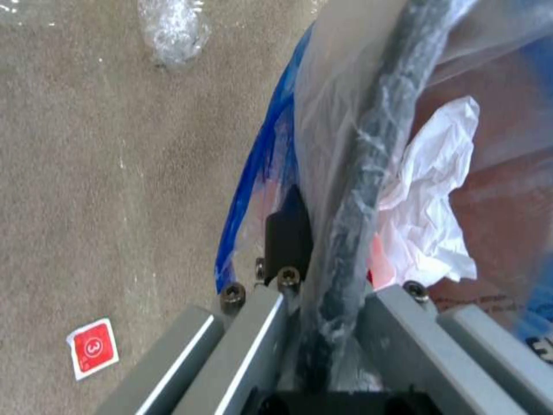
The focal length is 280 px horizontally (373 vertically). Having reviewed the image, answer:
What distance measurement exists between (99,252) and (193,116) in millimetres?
185

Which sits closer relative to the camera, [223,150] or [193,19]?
[193,19]

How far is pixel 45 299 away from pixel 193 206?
0.651 ft

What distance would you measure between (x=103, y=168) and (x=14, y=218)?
0.106 meters

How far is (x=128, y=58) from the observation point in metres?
0.368

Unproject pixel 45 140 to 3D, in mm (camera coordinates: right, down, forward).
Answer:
(-283, -61, 341)

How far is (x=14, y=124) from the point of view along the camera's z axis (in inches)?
12.99

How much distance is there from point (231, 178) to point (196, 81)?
11.4 cm

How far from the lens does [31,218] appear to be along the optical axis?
1.114 feet

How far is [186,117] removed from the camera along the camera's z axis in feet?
1.299

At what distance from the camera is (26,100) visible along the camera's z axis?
0.333 meters

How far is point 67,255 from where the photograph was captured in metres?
0.354

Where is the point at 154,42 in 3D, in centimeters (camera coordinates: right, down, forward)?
(-14.5, -14.7, 33.4)

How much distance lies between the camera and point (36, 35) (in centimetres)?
33.4

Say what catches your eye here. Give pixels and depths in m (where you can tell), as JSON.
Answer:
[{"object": "small red square wrapper", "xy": [93, 349], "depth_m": 0.366}, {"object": "trash bin", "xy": [322, 116]}, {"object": "carpet", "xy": [75, 190], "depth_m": 0.354}]

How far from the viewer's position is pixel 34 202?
1.115 ft
